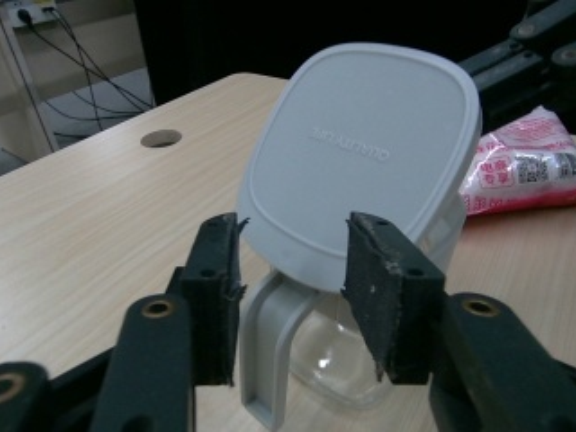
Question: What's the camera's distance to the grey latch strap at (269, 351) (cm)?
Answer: 14.7 cm.

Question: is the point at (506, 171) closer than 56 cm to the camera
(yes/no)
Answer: Yes.

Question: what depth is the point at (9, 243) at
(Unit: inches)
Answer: 12.0 in.

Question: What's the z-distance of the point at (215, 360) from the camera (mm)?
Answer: 78 mm.

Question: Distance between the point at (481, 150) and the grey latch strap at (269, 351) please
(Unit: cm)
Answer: 25.8 cm.

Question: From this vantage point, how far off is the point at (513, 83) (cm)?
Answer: 14.9 cm.

